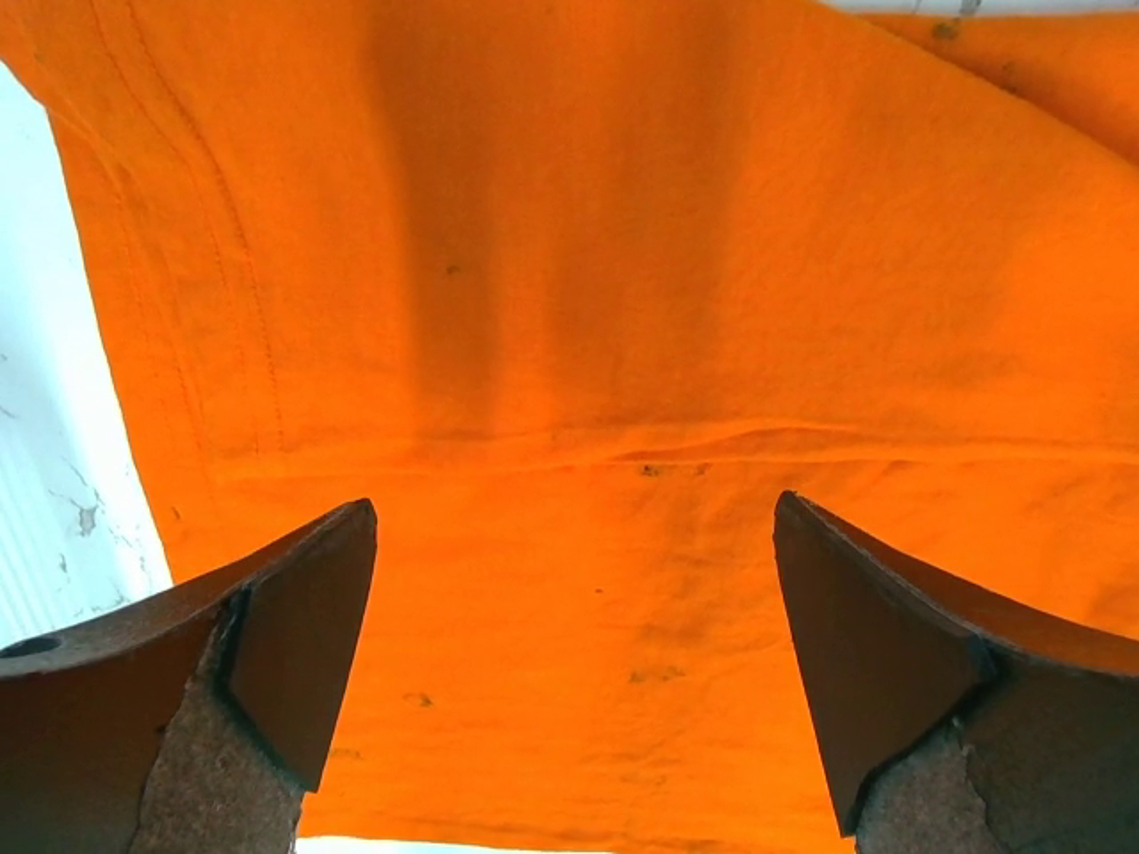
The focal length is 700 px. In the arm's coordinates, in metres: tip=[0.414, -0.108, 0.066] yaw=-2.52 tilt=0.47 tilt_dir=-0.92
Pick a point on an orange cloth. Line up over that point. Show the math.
Orange cloth: pixel (563, 280)
Spot straight below the gripper: (576, 422)
Offset right in the picture ≈ -0.003 m
Offset up in the picture ≈ 0.040 m
Picture right, in the arm's axes = (cos(yaw), sin(yaw)) = (cos(-2.52), sin(-2.52)) = (-0.813, -0.582)
Picture up, in the arm's axes = (-sin(yaw), cos(yaw)) = (0.582, -0.813)
Move = offset right × picture right + offset up × picture up = -0.003 × (-0.813, -0.582) + 0.040 × (0.582, -0.813) = (0.026, -0.031) m
Goal = tip + move = (0.414, -0.108) + (0.026, -0.031) = (0.440, -0.139) m
Distance to move = √(0.026² + (-0.031)²) = 0.040 m
Lined up before moving (within 0.02 m)? 0.040 ≥ 0.02, so no
